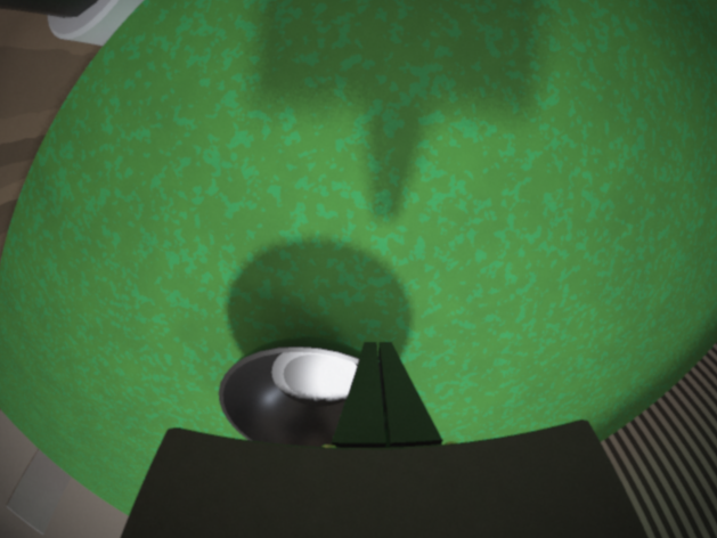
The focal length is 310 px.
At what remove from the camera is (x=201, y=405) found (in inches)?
8.85

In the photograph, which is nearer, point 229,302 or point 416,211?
point 416,211

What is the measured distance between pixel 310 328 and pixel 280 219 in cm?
7.1

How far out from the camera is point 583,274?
0.175 m

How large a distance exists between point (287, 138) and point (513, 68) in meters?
0.123

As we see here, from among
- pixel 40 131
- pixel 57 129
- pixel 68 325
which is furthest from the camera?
pixel 40 131

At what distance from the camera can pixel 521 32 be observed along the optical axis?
0.112 meters

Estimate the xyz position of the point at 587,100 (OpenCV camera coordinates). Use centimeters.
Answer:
(13.4, -9.9, 12.6)

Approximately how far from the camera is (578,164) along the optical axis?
143mm

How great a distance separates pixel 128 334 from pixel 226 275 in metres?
0.117

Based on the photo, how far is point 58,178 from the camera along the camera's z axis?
13.6 cm

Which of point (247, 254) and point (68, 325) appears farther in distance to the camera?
point (68, 325)

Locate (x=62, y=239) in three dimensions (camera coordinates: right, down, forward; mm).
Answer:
(-226, -22, 156)

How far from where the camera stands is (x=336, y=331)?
0.620 feet

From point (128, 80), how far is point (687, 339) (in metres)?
0.593

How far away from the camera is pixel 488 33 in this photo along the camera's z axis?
114 millimetres

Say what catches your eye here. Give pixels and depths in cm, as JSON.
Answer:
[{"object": "bowl", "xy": [290, 390], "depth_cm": 20.7}]

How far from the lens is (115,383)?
0.220 metres
